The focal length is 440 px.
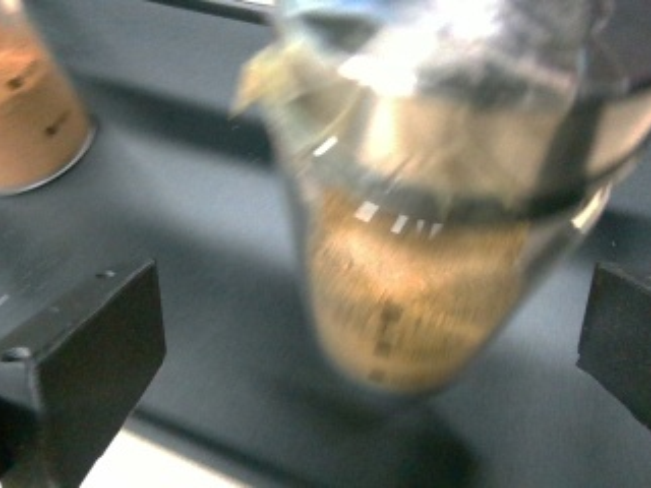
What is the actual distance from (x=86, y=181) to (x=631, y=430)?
293 millimetres

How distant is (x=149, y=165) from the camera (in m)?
0.26

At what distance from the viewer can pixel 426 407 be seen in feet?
0.60

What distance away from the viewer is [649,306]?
0.08 meters

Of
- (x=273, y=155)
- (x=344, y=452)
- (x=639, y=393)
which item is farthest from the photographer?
(x=273, y=155)

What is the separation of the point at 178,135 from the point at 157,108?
0.097ft

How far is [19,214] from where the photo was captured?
0.796ft

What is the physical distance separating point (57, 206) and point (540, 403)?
0.854 ft

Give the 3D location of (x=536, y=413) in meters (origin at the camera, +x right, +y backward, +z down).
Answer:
(0.087, -0.180, 0.070)

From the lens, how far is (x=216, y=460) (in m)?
0.17

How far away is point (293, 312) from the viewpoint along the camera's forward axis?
207 millimetres

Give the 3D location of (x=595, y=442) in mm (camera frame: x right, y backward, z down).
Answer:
(107, -173, 79)

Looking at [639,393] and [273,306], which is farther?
[273,306]

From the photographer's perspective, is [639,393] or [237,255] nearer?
[639,393]

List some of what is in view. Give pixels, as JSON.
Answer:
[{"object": "spice jar", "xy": [430, 275]}]

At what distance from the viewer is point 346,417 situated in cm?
18.2

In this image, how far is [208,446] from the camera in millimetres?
176

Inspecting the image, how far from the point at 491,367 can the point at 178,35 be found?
0.30 meters
